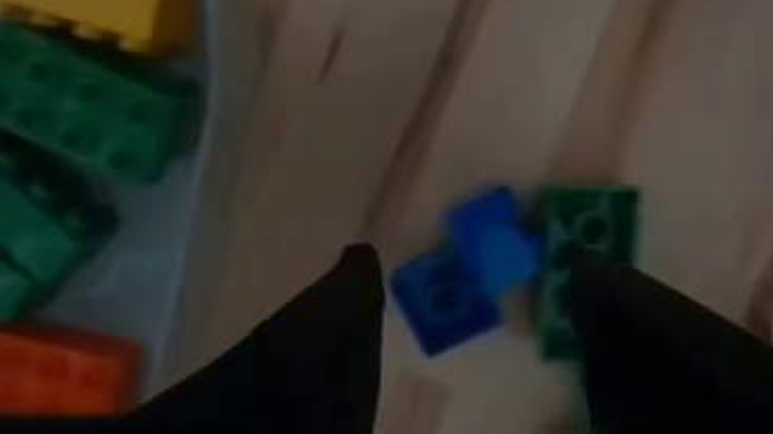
If this photo were flipped top-to-bottom, would the blue block at x=450, y=309 be to the left or right of the green brick at x=78, y=97? right
Suppose the image were accidentally flipped top-to-bottom. On which side of centre would the orange block at x=28, y=370 then be, right or left? left
Turning the camera which way, left or right, would succeed in moving the green brick at x=78, y=97 toward the centre of the frame? left
Working up from the photo's lower edge, would the blue block at x=450, y=309 be met later than the green brick at x=78, y=97? no
With the photo rotated by two full turns, is the blue block at x=450, y=309 to the right or left of the orange block at x=28, y=370? right
